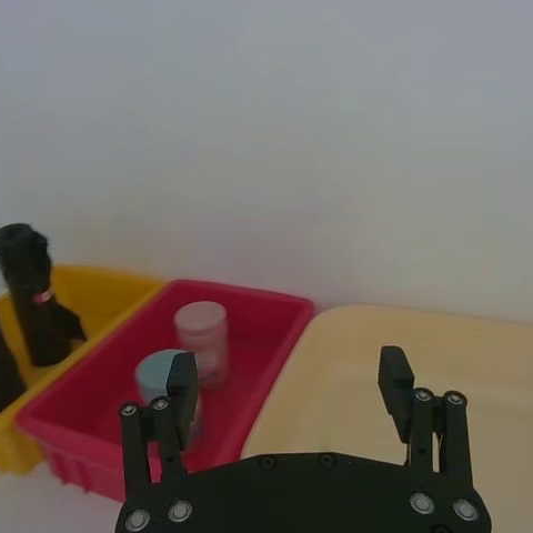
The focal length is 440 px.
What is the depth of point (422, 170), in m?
0.384
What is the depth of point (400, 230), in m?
0.416
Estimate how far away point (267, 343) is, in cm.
50.9
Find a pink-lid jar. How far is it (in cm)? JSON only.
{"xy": [200, 321], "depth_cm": 42.6}
